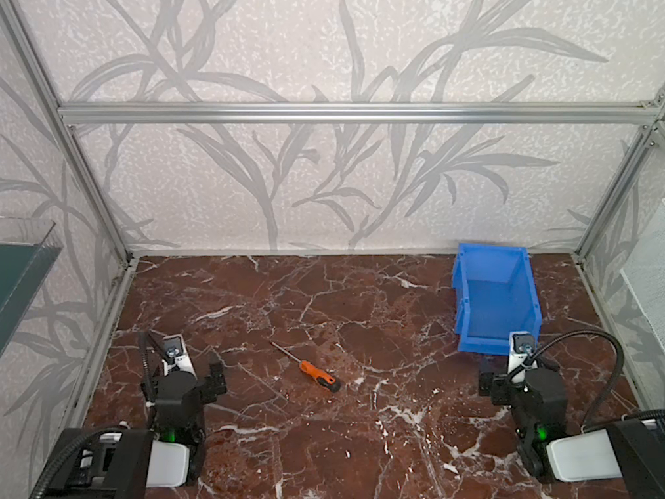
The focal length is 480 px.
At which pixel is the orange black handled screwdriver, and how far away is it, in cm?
(321, 377), 97.9 cm
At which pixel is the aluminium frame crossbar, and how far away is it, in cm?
(641, 113), 96.0 cm
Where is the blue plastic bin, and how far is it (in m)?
(494, 293), 1.148 m
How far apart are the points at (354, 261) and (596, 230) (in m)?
0.601
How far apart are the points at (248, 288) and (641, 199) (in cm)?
91.4
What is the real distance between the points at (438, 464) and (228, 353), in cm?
48.8
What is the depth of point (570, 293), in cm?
116.4
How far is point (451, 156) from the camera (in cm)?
107.6
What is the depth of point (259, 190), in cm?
113.1
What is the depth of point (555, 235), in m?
1.250
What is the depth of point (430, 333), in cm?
108.5
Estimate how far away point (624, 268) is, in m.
0.937
